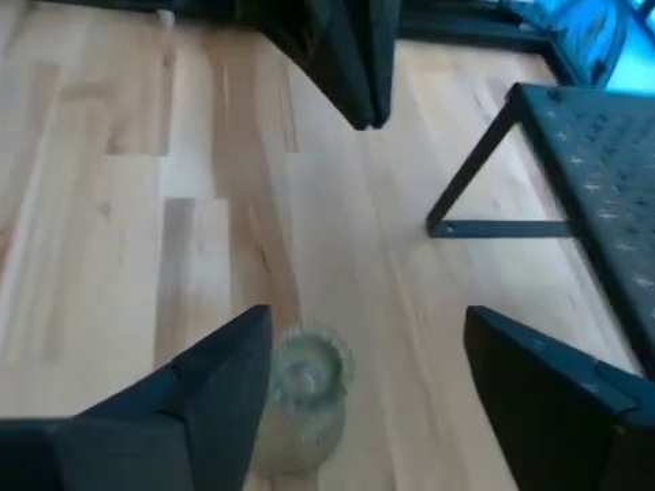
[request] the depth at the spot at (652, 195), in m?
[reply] It's roughly 0.203 meters from the lens.
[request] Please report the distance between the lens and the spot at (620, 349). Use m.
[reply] Roughly 0.317 meters from the viewpoint.
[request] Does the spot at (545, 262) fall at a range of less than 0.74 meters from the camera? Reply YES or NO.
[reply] YES
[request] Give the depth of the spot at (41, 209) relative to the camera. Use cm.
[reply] Approximately 29.1 centimeters.
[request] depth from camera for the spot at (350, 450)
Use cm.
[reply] About 24.8 centimeters from the camera.
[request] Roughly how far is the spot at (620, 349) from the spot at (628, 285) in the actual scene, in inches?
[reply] Roughly 7.3 inches in a straight line.
